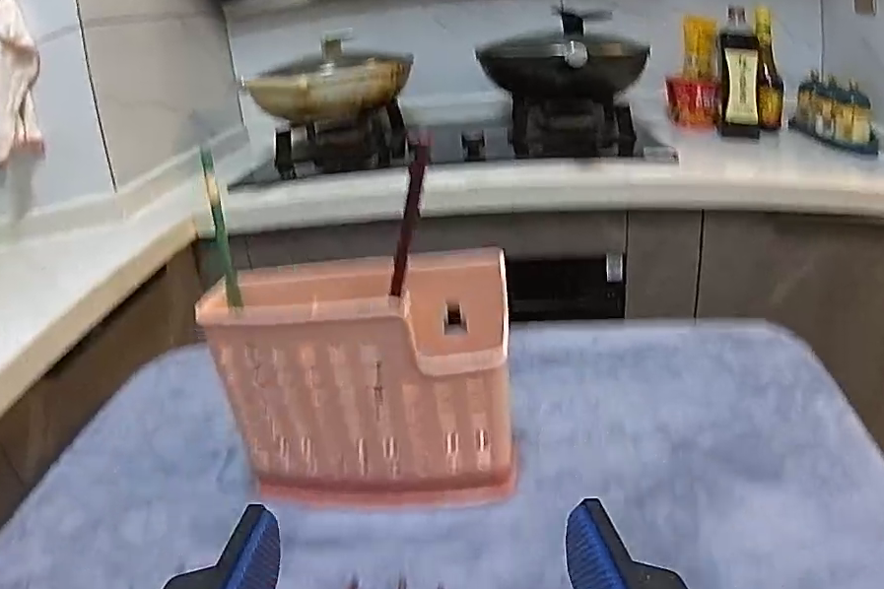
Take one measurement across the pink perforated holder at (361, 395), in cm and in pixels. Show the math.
True span ≈ 16.1 cm
Edge pixels: (348, 261), (367, 503)
Span in pixels = √((367 − 348)² + (503 − 261)²) = 243 px
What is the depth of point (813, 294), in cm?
86.5
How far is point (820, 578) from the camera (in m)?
0.289
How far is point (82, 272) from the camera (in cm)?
74.5
